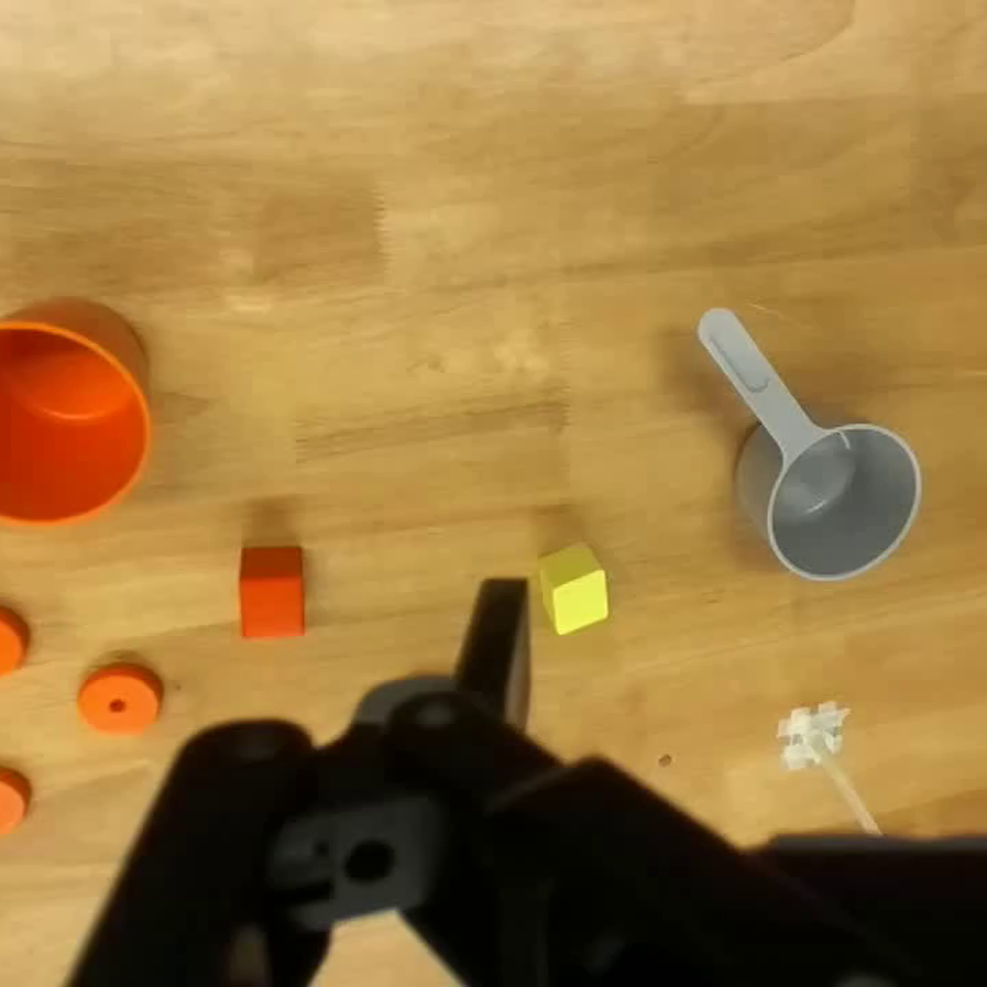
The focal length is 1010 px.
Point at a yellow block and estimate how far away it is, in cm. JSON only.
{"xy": [577, 594], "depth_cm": 50.8}
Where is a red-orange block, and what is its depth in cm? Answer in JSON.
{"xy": [272, 594], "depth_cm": 46.3}
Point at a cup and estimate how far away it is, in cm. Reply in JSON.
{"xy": [868, 512], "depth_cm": 53.4}
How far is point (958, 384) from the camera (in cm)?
56.9
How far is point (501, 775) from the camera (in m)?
0.102
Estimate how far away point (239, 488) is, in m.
0.473
